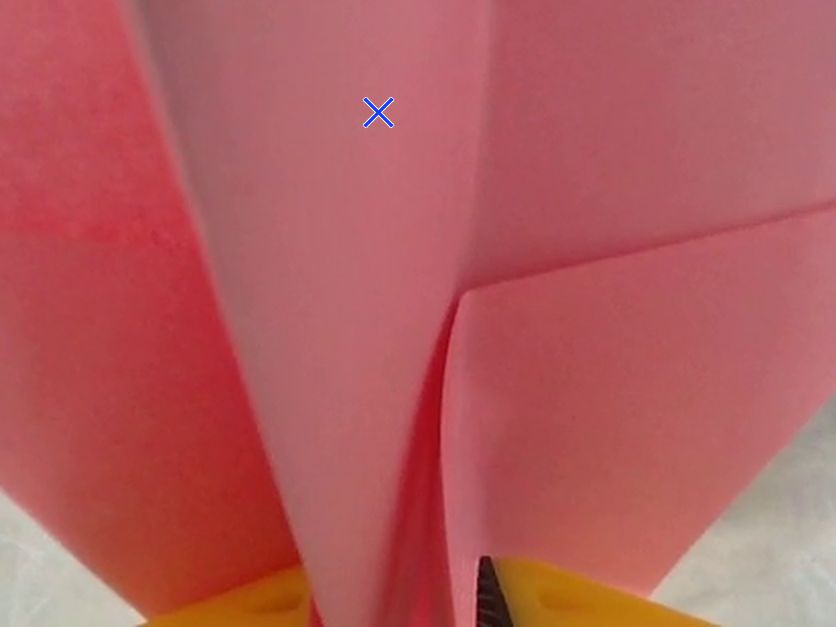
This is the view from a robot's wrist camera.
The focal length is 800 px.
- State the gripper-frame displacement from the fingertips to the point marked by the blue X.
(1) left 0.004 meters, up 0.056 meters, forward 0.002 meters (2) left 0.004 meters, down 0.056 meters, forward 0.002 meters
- 1
